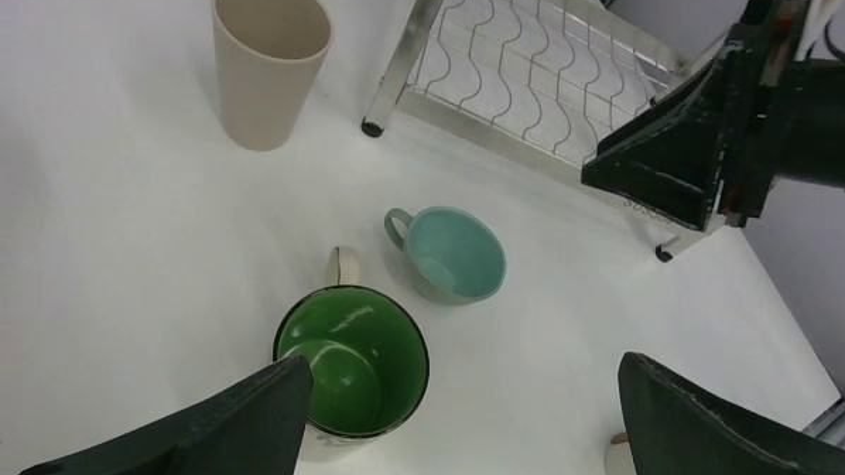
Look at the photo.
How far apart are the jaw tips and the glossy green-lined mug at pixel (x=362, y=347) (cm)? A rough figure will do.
31
